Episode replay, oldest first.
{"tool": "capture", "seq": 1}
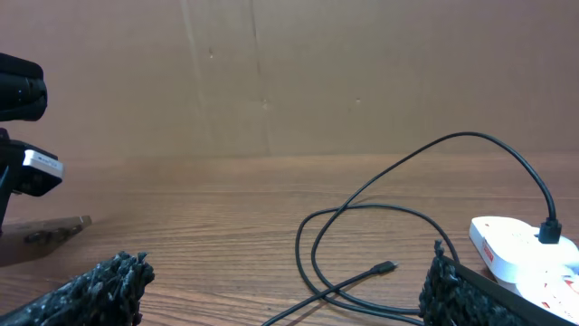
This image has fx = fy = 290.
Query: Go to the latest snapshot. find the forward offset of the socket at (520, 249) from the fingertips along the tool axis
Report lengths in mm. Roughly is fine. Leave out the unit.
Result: 139
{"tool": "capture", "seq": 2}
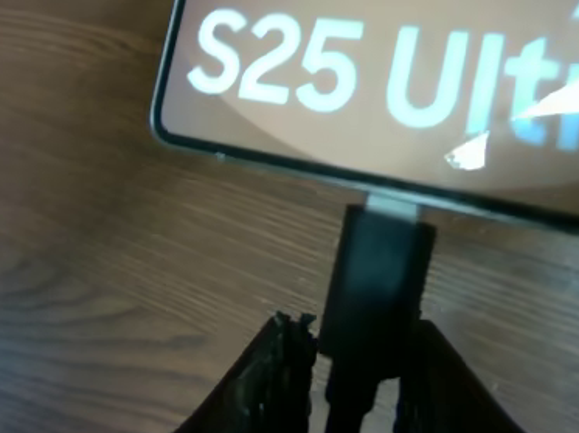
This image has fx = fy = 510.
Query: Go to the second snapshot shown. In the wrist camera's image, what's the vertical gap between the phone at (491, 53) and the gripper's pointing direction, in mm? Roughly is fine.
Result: up by 58
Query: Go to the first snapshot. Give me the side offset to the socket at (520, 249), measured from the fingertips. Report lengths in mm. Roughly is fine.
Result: right by 214
